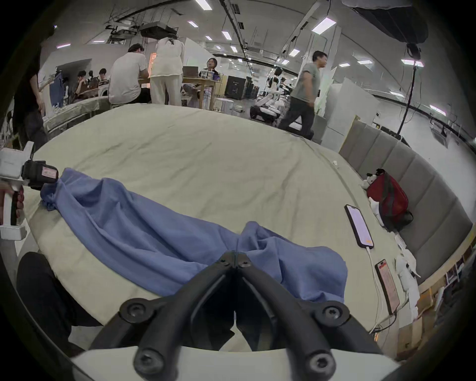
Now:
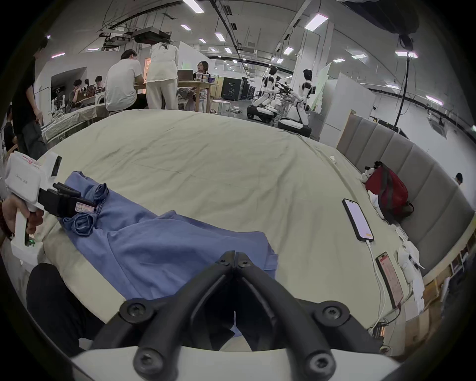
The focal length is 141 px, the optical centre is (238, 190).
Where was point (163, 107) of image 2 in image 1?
[166, 102]
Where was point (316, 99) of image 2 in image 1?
[320, 103]
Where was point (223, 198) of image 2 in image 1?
[227, 199]
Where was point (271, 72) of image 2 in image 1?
[276, 73]
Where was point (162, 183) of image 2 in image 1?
[164, 180]
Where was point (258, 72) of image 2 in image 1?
[263, 72]
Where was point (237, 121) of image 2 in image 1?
[241, 120]
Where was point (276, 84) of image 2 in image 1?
[281, 85]
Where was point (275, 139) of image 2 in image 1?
[279, 141]
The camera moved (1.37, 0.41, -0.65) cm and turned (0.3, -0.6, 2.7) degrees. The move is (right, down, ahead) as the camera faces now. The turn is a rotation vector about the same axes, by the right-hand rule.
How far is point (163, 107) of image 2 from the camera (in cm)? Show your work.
In image 1: (166, 102)
Lens distortion: too large to triangulate
Estimated depth: about 135.3 cm
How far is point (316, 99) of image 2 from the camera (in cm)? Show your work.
In image 1: (320, 103)
Lens distortion: too large to triangulate
Estimated depth: about 255.2 cm
